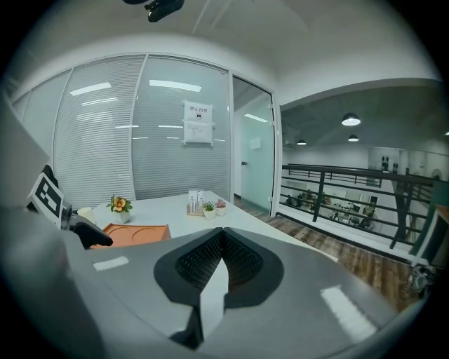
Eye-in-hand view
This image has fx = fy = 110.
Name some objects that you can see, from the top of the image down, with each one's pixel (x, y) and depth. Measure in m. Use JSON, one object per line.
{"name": "white paper sign", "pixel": [198, 112], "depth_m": 1.024}
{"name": "white paper sign", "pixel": [193, 132], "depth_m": 1.041}
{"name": "white paper sign", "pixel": [255, 143], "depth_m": 2.004}
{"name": "pink potted succulent", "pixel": [220, 205], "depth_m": 0.528}
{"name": "small green potted plant", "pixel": [209, 210], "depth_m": 0.507}

